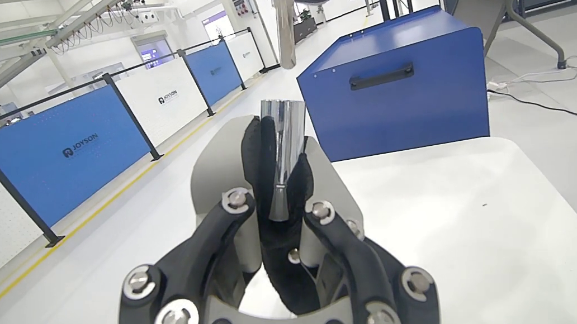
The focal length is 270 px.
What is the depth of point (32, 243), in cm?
242.5
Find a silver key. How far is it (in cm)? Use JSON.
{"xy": [283, 29], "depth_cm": 12.6}
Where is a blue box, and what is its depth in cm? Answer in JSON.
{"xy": [393, 91], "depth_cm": 62.1}
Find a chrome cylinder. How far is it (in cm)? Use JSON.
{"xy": [281, 146], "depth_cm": 10.9}
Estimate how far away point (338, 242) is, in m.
0.079
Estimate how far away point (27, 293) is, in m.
1.789
